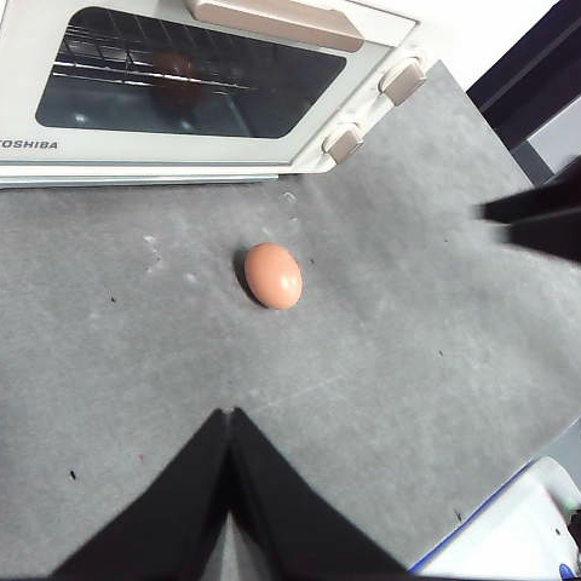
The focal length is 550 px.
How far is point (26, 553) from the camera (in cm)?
28.1
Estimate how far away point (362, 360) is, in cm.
49.3
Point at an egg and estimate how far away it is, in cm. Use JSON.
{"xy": [272, 272], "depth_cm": 44.8}
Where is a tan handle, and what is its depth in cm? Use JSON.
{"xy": [283, 18], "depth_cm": 30.5}
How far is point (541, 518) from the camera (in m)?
0.502
